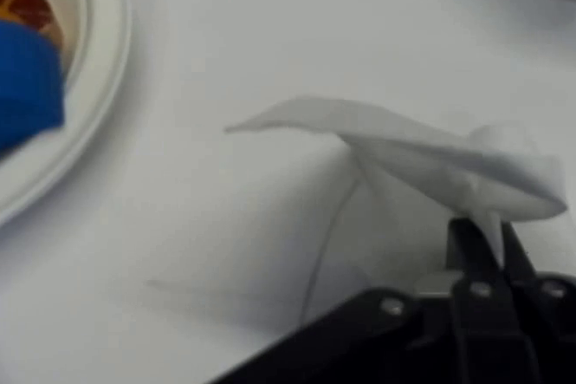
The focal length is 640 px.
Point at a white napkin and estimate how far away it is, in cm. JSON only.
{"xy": [410, 146], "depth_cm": 16.9}
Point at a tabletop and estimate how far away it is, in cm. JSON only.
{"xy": [253, 16], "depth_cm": 21.2}
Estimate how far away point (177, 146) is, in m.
0.188
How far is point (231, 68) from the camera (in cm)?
20.2
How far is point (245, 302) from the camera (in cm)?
17.3
